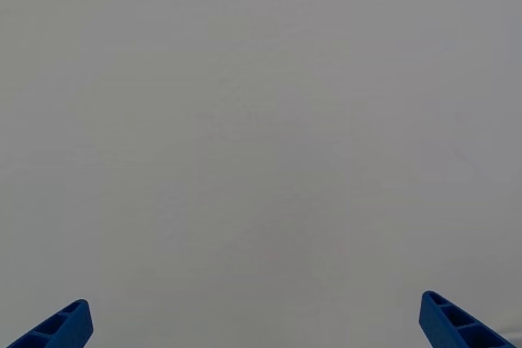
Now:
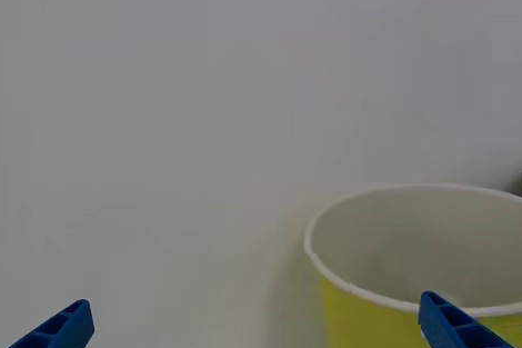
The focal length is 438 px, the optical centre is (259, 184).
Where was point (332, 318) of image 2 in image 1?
out of view
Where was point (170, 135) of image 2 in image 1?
out of view
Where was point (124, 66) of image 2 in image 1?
out of view
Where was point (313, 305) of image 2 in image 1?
out of view
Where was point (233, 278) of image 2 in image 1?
out of view
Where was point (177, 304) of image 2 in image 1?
out of view
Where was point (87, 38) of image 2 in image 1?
out of view
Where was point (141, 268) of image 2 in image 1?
out of view
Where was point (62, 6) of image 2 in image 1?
out of view
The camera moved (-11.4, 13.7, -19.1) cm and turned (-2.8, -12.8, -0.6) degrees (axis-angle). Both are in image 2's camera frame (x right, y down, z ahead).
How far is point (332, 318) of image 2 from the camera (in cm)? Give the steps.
Same point in image 1: out of view, so can't triangulate
Depth ≈ 33.8 cm
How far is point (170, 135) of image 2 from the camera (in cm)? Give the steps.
Same point in image 1: out of view, so can't triangulate
Depth ≈ 38.7 cm
